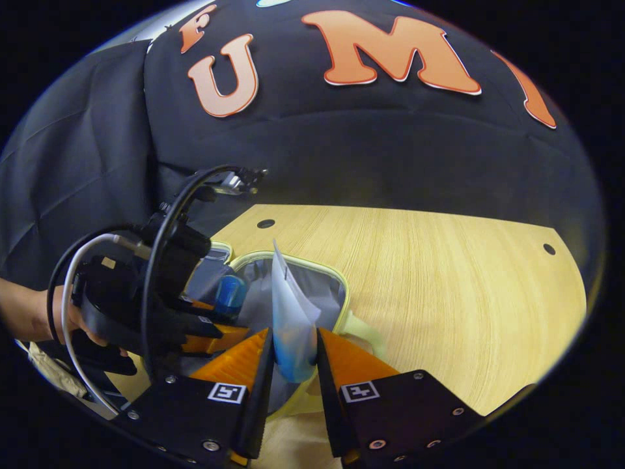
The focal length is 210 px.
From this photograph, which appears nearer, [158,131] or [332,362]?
[332,362]

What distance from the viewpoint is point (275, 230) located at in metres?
0.569

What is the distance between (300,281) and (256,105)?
1.719 ft

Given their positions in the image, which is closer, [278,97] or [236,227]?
[278,97]

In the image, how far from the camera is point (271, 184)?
63.7cm

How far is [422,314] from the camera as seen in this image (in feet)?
0.906

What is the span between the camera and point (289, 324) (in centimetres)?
10.8

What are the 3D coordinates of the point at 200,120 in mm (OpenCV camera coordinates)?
(-361, -443, 533)

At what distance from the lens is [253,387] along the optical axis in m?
0.066

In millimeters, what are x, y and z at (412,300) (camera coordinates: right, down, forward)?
(169, 122, 307)

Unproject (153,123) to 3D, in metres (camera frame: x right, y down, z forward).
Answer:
(-0.647, -0.546, 0.569)

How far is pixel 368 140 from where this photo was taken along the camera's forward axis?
0.449 meters

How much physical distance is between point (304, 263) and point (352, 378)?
260mm

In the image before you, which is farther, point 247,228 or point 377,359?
point 247,228

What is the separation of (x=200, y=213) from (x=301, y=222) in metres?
0.482

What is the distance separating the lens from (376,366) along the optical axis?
0.085 meters

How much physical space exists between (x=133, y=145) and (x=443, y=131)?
1.033 m

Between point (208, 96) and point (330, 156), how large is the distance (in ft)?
1.506

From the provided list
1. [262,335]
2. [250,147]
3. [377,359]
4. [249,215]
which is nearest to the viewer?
[377,359]

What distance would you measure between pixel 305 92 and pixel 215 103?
0.303m

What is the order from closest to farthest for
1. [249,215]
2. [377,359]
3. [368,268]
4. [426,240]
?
[377,359] < [368,268] < [426,240] < [249,215]

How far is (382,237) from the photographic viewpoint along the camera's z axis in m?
0.479

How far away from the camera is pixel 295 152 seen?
53.5cm
